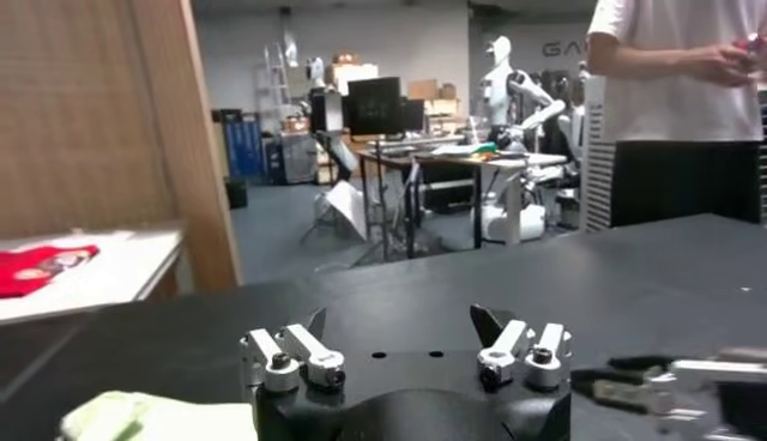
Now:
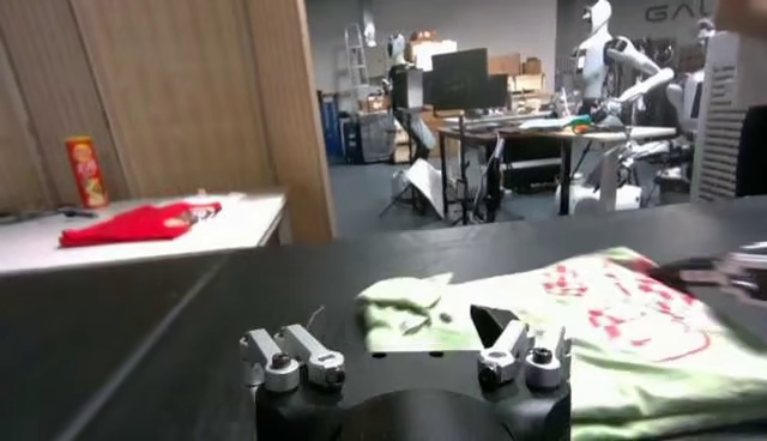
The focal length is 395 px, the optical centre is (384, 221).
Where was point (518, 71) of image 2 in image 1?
[435, 95]
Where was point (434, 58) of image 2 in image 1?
[350, 84]
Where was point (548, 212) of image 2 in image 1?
[464, 232]
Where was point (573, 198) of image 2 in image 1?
[486, 218]
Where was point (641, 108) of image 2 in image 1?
[541, 134]
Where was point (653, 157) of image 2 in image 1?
[549, 182]
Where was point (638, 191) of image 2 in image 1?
[542, 210]
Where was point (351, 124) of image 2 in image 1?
[274, 144]
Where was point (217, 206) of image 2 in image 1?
[93, 249]
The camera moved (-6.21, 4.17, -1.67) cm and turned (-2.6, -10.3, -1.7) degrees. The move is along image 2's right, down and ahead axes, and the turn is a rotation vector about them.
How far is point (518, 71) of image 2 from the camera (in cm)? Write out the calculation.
In image 1: (435, 95)
Lens distortion: small
Without the rotation = (435, 95) rotated by (2.6, 10.3, 1.7) degrees = (515, 72)
Shift in x = 515 - 518 = -3 px, too small to triangulate
Depth by eye: about 644.5 cm
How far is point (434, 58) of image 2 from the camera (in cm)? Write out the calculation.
In image 1: (350, 84)
Lens distortion: small
Without the rotation = (350, 84) rotated by (2.6, 10.3, 1.7) degrees = (426, 63)
Shift in x = 426 - 434 = -8 px, too small to triangulate
Depth by eye: about 227.4 cm
